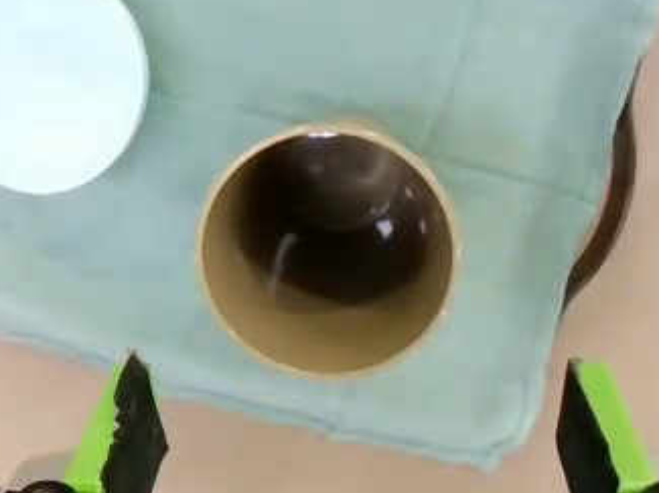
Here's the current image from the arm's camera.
1. Could you estimate how far the spot at (x=43, y=76) is from the camera in inches?
The camera is 13in from the spot at (x=43, y=76).
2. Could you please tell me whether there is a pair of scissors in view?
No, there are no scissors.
3. How far does the camera sit from the brown cup at (x=327, y=250) in inches?
Estimated at 14in.
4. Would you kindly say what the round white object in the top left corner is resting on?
The light green-blue cloth
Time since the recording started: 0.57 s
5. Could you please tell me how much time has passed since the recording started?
0.57 s have passed since the recording started.
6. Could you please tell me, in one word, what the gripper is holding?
Nothing
